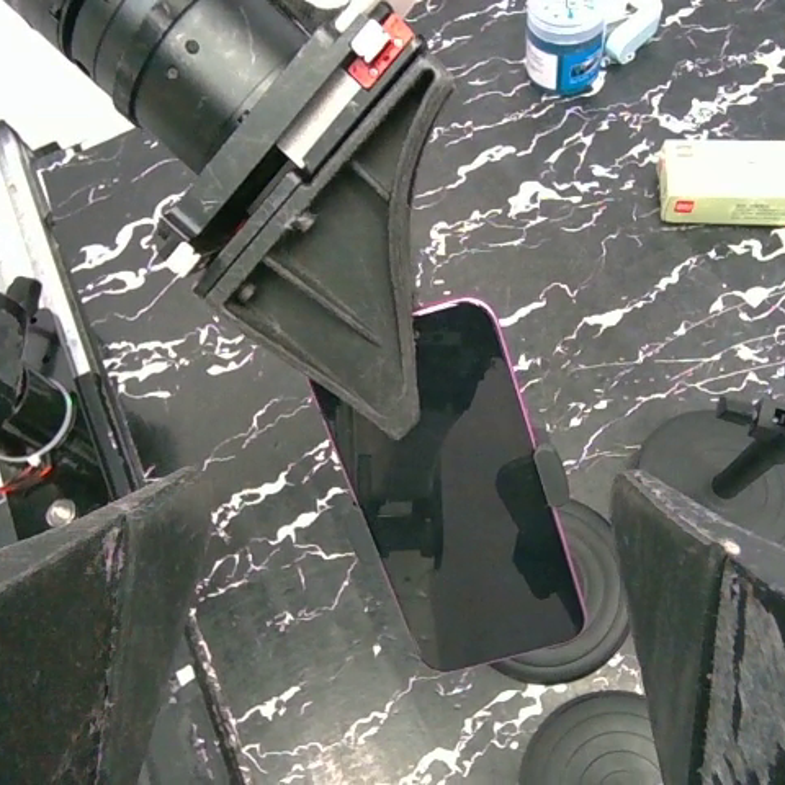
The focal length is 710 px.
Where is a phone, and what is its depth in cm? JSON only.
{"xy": [445, 483], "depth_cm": 26.4}
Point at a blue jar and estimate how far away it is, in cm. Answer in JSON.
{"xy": [551, 66], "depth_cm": 58.4}
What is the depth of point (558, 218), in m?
0.56
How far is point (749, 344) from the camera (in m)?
0.50
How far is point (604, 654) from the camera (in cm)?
42.3
